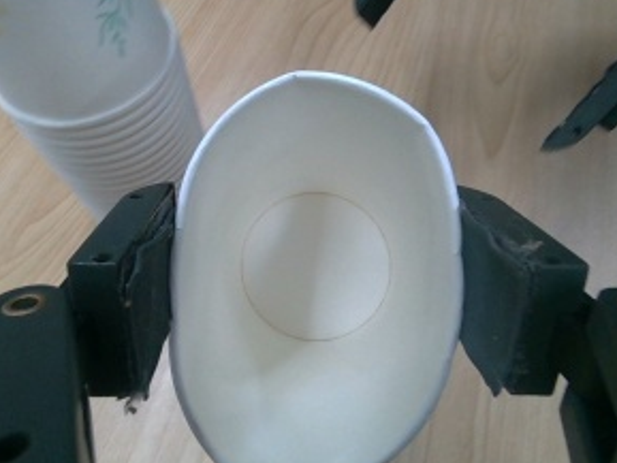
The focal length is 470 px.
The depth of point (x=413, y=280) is 11.6 centimetres.
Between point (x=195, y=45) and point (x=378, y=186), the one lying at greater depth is point (x=195, y=45).
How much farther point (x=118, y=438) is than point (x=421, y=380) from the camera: 10.5 centimetres.
